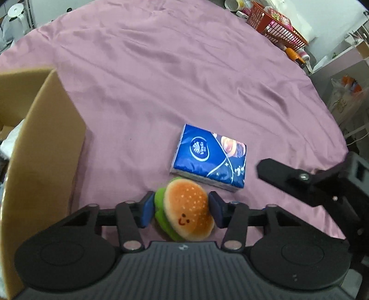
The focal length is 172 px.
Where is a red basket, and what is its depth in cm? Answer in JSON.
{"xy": [274, 25], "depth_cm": 32.0}
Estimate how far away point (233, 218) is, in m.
0.082
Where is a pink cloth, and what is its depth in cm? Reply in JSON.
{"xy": [184, 81], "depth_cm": 20.8}
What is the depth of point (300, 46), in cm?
36.7
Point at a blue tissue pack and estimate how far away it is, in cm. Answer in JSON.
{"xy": [208, 157], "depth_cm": 15.5}
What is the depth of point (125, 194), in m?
0.147
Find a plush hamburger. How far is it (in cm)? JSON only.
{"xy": [188, 209], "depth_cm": 12.4}
